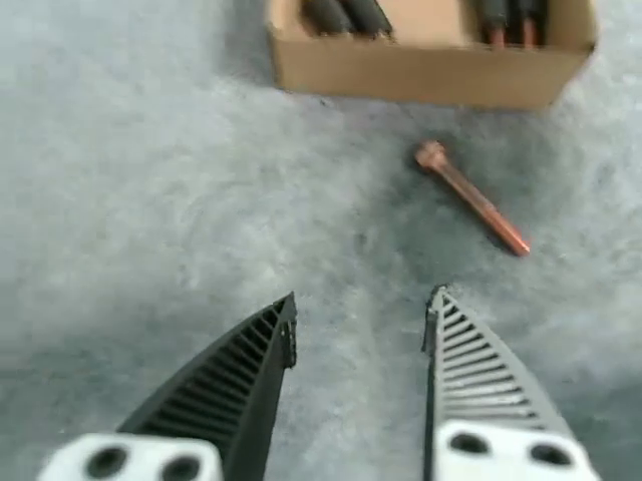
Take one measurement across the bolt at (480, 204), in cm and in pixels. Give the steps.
Real size ≈ 7.7 cm
Endpoints: (421, 145), (529, 253)
Size in pixels = √((529 - 421)² + (253 - 145)²) = 153 px
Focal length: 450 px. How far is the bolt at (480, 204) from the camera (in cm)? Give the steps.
Depth = focal length × real size / size in pixels = 450 × 7.7 / 153 = 22.6 cm
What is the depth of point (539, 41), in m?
0.256
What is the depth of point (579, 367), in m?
0.210
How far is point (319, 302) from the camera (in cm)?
22.3
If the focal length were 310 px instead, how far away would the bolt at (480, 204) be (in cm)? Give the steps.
Depth = focal length × real size / size in pixels = 310 × 7.7 / 153 = 15.6 cm
